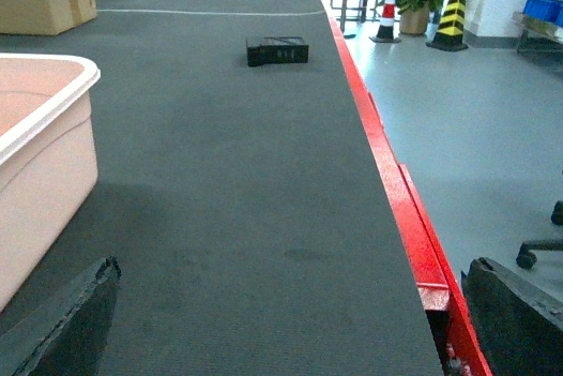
[request] What direction, left or right, puts the gripper in line with the box at (1, 149)?
[reply] left
[request] What forward distance along the approach axis separates the fingertips from the box at (1, 149) (centimetres)? No need to be exact. Leave out the unit.
[reply] 18
